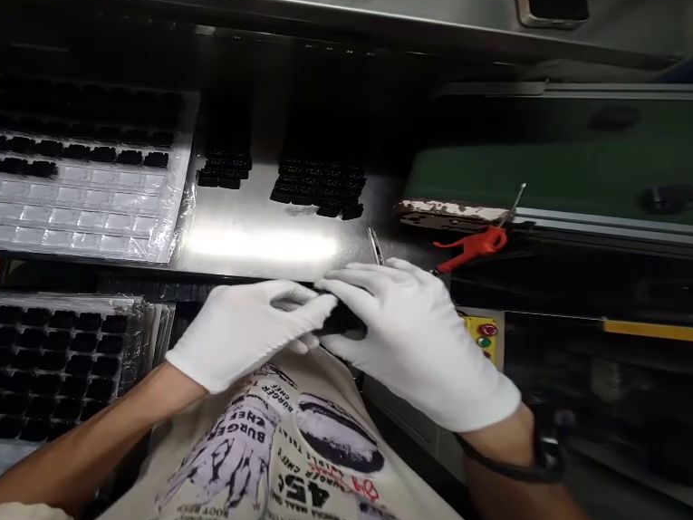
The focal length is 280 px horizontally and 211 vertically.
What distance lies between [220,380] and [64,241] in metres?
0.601

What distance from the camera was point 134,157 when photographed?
533 millimetres

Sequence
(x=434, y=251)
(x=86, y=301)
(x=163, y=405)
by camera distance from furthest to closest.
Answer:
(x=434, y=251) → (x=86, y=301) → (x=163, y=405)

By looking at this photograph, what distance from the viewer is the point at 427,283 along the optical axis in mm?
256

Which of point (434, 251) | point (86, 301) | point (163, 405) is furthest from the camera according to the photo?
point (434, 251)

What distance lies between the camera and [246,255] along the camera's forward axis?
2.102 feet

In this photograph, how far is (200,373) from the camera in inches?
6.94

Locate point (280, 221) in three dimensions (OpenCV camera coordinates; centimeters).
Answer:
(-16.0, -12.7, 68.0)

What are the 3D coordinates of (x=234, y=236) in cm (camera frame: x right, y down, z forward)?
(-26.3, -7.5, 63.6)

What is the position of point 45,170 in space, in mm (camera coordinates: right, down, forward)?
(-640, -263, 466)

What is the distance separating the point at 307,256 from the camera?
69.2cm

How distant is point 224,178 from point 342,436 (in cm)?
63.9

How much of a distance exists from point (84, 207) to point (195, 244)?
0.844 feet

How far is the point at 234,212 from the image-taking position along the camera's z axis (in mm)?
642

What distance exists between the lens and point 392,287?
0.787ft

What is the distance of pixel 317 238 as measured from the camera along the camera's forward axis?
0.708 m

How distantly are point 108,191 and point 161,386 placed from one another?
599 millimetres

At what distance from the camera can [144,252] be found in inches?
20.28

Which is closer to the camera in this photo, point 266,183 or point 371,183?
point 266,183

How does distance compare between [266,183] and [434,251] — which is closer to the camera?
[266,183]

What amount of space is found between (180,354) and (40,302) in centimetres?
65.5

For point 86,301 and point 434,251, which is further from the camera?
point 434,251

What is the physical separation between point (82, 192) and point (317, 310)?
65.0cm
